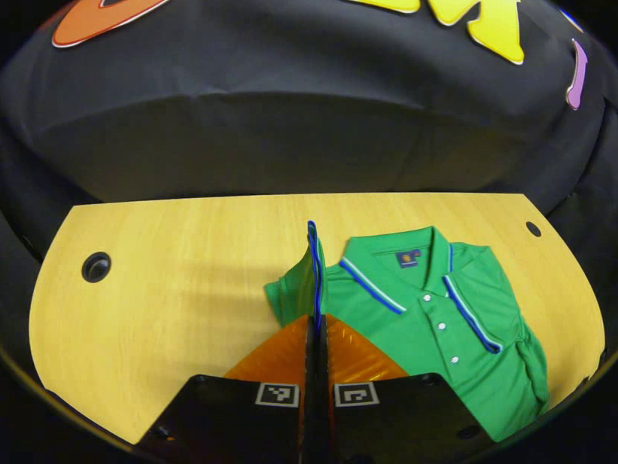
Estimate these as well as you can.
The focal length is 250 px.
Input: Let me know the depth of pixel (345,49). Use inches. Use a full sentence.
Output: Pixel (345,49) sits 7.7 inches from the camera.
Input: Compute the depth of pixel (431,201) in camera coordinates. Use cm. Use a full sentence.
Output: Pixel (431,201) lies at roughly 40.2 centimeters from the camera.
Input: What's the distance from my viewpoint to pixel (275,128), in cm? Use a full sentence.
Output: Along the camera's viewing axis, pixel (275,128) is 27.6 centimeters out.
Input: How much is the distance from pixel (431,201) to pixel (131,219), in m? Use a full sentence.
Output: The estimated distance from pixel (131,219) to pixel (431,201) is 0.512 meters.
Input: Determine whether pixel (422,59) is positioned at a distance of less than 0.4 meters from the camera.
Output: yep
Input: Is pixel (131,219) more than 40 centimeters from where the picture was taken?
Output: nope
